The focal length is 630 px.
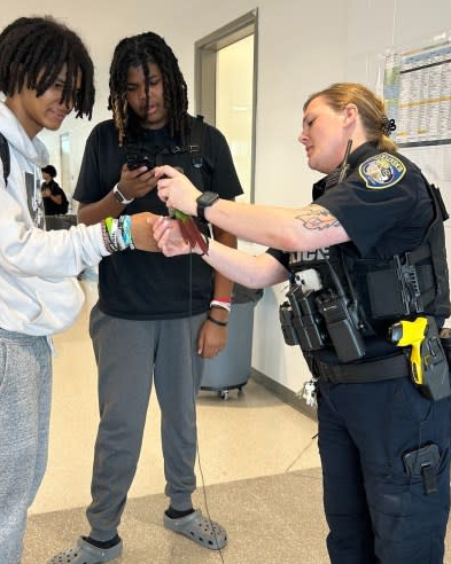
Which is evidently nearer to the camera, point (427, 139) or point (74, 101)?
point (74, 101)

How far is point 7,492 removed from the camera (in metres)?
1.56

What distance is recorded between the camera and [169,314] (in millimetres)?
2089

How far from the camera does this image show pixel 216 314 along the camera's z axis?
218 centimetres

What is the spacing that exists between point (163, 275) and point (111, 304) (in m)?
0.20

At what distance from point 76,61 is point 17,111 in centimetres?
19

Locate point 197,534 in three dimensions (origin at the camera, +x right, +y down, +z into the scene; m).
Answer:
(-0.10, 0.95, 2.33)

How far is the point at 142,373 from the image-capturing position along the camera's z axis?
2112 mm

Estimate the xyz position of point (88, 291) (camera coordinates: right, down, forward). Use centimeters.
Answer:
(-171, 13, 784)

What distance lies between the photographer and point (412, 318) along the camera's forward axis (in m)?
1.35

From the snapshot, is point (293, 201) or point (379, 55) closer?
point (379, 55)

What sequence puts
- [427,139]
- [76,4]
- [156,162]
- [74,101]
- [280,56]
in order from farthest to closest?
[76,4] > [280,56] > [427,139] > [156,162] > [74,101]

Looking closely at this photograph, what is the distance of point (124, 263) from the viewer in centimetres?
207

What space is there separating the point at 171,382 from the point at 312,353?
2.80ft

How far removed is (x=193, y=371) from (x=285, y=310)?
2.73ft

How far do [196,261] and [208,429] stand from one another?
165 cm

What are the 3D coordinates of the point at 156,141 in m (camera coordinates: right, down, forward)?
(-0.23, -0.47, 2.12)

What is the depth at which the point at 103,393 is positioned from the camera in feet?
7.09

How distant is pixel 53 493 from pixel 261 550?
99 cm

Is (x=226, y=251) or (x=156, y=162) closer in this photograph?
(x=226, y=251)

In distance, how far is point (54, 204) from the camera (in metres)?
7.38

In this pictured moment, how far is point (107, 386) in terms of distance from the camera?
214cm

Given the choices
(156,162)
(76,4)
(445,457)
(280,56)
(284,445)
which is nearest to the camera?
(445,457)
